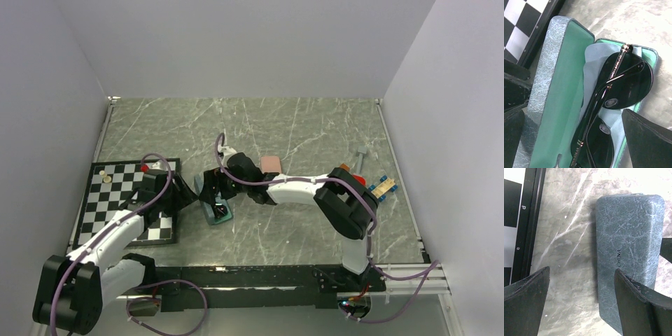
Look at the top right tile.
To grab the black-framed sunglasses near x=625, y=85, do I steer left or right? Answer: right
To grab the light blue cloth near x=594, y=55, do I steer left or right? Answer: right
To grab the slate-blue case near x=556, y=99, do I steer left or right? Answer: left
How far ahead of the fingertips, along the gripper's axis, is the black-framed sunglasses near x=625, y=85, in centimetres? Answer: 2.9
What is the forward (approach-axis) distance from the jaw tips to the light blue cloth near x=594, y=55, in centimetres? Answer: 5.1
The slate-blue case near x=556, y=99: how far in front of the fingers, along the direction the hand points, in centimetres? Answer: 0.6
